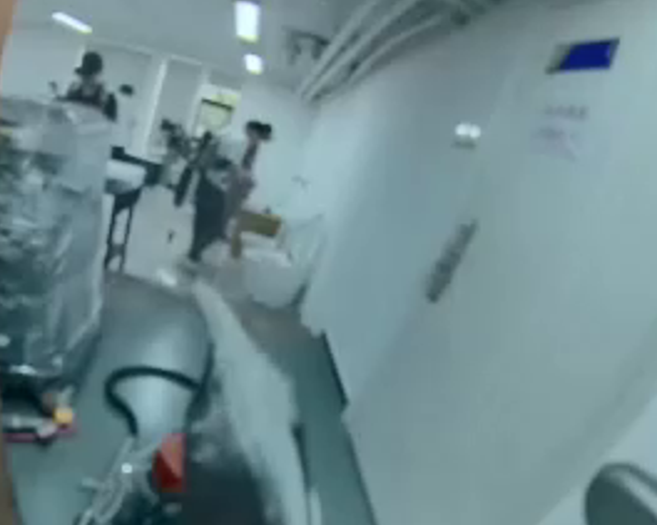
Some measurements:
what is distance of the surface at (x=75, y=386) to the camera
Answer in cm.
122.5 centimetres.
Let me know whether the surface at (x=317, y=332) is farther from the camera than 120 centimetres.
Yes.
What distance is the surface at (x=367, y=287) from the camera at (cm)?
217.3 centimetres.
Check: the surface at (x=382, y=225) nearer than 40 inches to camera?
No.
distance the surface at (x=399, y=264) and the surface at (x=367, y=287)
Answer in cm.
35.5 centimetres.
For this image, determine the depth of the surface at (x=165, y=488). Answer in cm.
67.7 centimetres.
